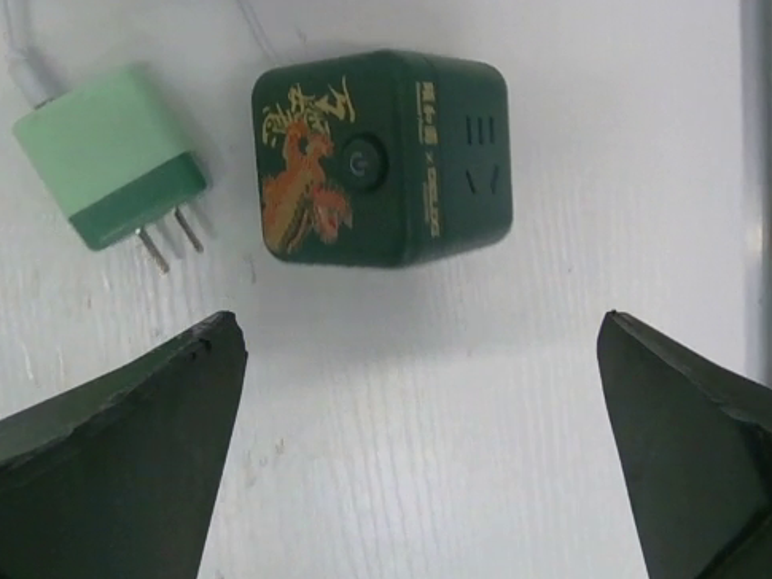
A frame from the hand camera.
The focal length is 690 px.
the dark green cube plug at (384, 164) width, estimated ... 7.1 cm
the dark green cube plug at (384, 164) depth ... 17.1 cm
